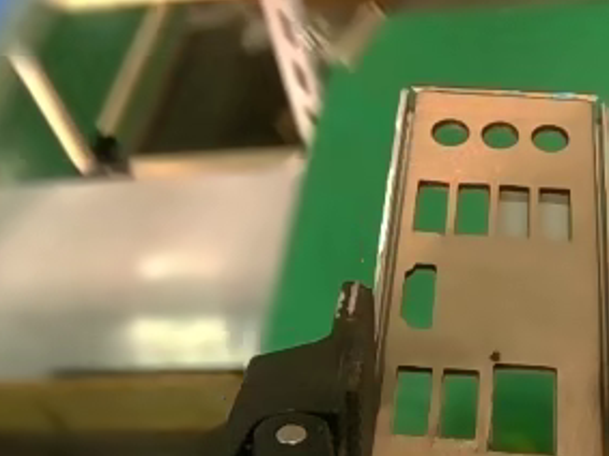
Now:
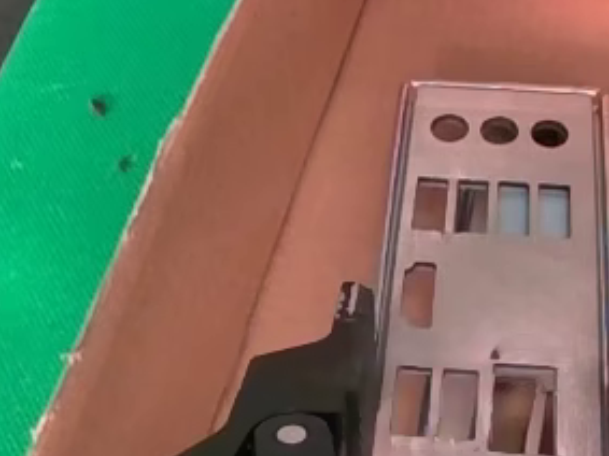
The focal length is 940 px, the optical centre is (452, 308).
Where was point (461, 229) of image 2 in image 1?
moved
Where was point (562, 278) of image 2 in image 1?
moved
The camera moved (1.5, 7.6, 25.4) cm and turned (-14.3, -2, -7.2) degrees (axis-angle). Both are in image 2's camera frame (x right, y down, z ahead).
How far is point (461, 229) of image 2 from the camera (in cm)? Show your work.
Match in image 1: it moved, so can't triangulate
Estimated depth: about 18.1 cm
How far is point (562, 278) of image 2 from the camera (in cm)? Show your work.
Match in image 1: it moved, so can't triangulate
Estimated depth: about 17.2 cm
